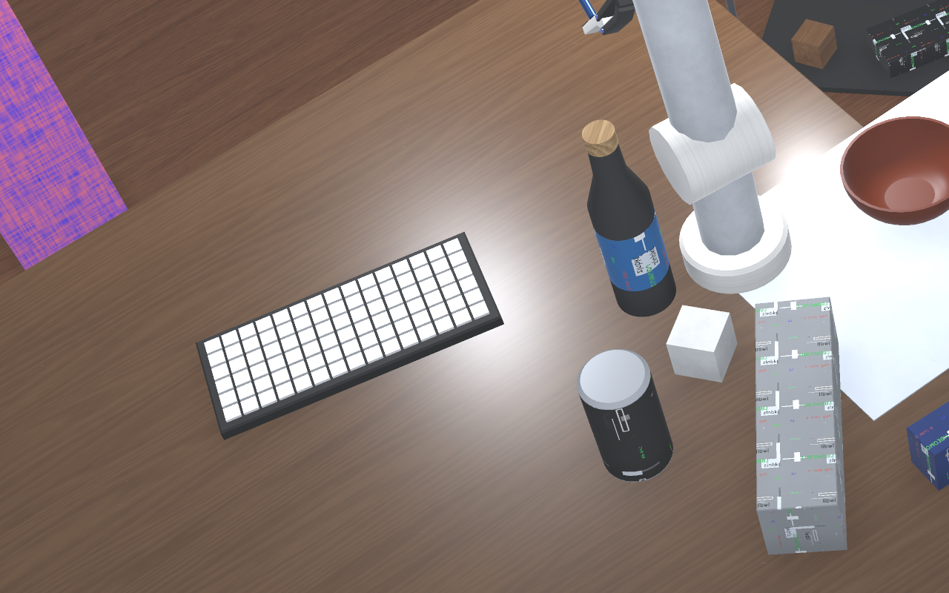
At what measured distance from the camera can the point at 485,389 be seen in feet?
6.25

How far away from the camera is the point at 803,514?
1.65 m

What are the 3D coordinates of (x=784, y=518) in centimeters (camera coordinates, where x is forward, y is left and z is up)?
(165.9, -26.2, -18.8)

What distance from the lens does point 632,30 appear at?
2176mm

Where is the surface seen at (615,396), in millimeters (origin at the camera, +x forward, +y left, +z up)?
(1705, -123, -87)

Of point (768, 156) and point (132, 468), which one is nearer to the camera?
point (768, 156)

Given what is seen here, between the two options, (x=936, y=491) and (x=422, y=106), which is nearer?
(x=936, y=491)

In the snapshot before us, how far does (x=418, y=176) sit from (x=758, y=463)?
59.5cm

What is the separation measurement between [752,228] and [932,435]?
29.3cm

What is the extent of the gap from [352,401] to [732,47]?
0.57 metres

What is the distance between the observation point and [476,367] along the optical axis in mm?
1926

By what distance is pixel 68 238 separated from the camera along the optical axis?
3288 millimetres

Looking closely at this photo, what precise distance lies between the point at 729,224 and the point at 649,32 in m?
0.24

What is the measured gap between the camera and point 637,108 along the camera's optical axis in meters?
2.10

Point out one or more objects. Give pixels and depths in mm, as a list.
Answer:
- keyboard (346, 335): 1973 mm
- bottle (626, 227): 1813 mm

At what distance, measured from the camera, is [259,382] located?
1.96 meters

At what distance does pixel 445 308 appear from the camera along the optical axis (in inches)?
77.24

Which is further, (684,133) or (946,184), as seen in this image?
(946,184)
